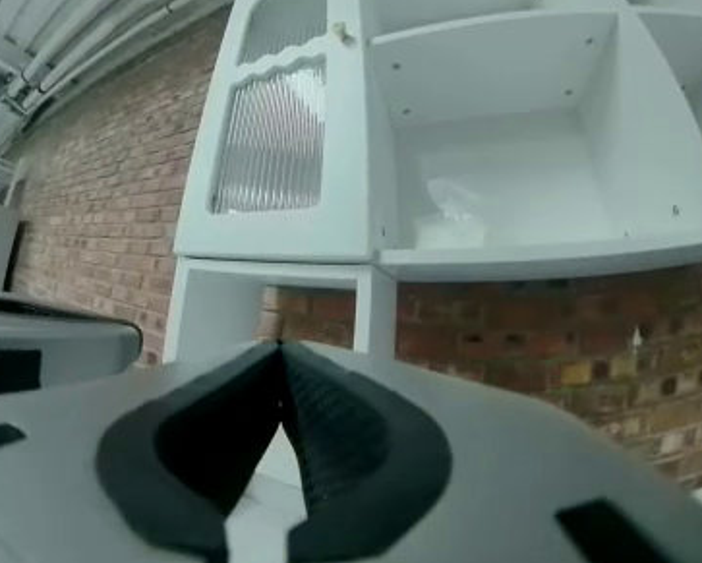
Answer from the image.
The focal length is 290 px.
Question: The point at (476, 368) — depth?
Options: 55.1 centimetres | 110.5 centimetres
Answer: 55.1 centimetres

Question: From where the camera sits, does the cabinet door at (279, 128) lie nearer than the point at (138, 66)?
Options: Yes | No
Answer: Yes

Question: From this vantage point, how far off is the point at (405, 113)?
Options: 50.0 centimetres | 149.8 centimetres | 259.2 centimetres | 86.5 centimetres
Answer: 50.0 centimetres

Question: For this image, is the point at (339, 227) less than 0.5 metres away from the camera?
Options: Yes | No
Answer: Yes

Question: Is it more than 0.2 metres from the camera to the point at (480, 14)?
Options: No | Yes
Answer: Yes

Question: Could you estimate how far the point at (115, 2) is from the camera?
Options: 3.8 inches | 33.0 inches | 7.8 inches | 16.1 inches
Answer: 33.0 inches

